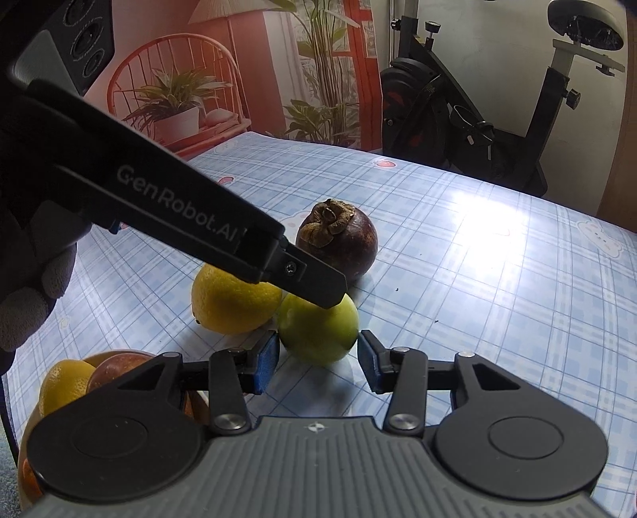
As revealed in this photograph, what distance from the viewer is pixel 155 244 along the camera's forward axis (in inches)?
12.33

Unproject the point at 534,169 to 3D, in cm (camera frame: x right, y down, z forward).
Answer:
(64.8, -27.6, 67.2)

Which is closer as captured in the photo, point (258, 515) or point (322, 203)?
point (258, 515)

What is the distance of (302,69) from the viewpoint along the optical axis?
0.819m

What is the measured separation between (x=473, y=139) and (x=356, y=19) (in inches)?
23.49

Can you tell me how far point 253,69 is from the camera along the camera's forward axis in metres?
0.755

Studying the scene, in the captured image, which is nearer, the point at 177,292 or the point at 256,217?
the point at 256,217

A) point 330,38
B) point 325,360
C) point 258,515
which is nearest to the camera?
point 258,515

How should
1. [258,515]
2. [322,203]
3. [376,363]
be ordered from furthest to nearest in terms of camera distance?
[322,203], [376,363], [258,515]

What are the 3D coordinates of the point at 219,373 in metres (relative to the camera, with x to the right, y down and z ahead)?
(-0.027, 0.031, 0.077)

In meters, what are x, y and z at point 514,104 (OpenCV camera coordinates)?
(0.779, -0.622, 0.847)

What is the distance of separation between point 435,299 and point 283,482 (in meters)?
0.185

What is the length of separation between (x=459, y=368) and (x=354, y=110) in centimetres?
107.1

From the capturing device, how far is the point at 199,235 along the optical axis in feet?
0.220

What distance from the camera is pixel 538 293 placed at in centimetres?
18.2

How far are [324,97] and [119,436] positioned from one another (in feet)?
3.450

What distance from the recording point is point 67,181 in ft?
0.147

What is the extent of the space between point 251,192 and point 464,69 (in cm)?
116.0

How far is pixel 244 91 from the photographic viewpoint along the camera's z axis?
79.1 centimetres

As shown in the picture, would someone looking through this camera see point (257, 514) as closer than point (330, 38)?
Yes

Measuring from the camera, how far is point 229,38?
66.2 centimetres

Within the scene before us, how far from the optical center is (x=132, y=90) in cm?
62.4

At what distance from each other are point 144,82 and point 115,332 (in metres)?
0.771
